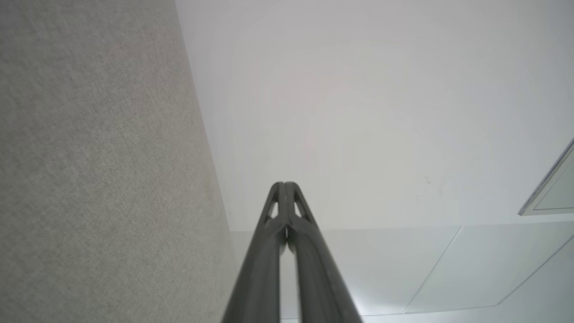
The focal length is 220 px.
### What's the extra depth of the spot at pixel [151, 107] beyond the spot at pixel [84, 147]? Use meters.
about 0.065 meters

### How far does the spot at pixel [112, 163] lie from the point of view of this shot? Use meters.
about 0.163 meters

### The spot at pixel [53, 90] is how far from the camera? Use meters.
about 0.125 meters

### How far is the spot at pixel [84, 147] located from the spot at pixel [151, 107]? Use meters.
about 0.076 meters

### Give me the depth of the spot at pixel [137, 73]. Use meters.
about 0.193 meters

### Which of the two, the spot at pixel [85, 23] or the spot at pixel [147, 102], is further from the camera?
the spot at pixel [147, 102]

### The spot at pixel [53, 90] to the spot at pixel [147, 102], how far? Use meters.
about 0.080 meters

